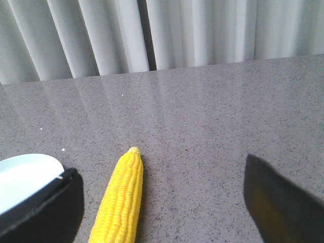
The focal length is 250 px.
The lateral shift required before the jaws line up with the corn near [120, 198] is 5.2 centimetres left.
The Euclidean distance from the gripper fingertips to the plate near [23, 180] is 38.6 centimetres.
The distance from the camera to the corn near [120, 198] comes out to 30.1 centimetres.
